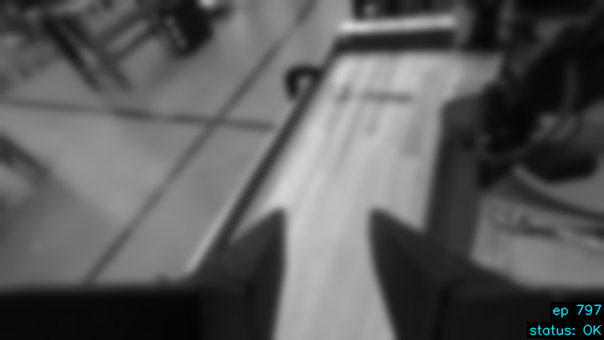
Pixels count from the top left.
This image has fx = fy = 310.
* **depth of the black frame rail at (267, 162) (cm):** 62
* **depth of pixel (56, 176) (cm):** 236
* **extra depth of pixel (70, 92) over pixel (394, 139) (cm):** 281
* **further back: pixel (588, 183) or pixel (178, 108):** pixel (178, 108)
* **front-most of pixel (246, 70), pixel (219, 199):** pixel (219, 199)
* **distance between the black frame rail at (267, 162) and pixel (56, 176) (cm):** 254
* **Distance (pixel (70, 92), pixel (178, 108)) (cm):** 181
